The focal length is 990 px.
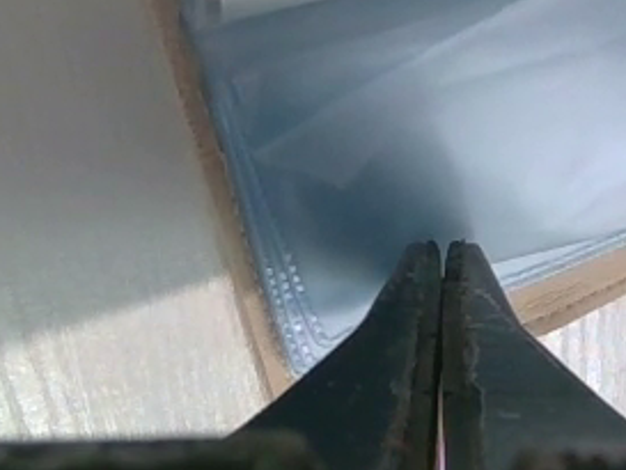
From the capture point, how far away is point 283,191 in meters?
0.13

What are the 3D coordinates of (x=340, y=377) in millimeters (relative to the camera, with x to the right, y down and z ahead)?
(3, 13, 95)

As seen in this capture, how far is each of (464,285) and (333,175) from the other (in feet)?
0.08

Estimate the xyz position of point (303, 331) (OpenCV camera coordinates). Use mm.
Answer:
(-1, 14, 145)

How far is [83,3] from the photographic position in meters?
0.12

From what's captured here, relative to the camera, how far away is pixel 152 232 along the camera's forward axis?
0.456ft

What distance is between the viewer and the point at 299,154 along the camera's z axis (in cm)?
13.0

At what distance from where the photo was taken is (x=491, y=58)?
129 millimetres

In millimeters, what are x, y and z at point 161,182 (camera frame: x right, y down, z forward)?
(-20, -7, 135)

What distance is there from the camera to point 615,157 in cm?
14.1

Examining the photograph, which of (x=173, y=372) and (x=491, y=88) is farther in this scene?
(x=173, y=372)

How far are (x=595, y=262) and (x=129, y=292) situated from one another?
0.259ft

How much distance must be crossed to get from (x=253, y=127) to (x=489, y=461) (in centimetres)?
6.7

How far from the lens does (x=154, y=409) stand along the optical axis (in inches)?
6.12

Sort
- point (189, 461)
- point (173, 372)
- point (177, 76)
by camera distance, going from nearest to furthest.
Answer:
point (189, 461)
point (177, 76)
point (173, 372)

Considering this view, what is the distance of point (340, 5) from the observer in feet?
0.40

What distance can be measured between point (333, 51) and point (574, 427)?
0.203 ft

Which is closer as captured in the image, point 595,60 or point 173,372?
point 595,60

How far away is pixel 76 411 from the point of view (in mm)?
149

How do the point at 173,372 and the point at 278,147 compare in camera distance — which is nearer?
the point at 278,147

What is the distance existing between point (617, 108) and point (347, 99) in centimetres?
4.1

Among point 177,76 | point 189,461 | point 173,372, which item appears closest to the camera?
point 189,461

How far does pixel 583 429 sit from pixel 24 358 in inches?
3.38
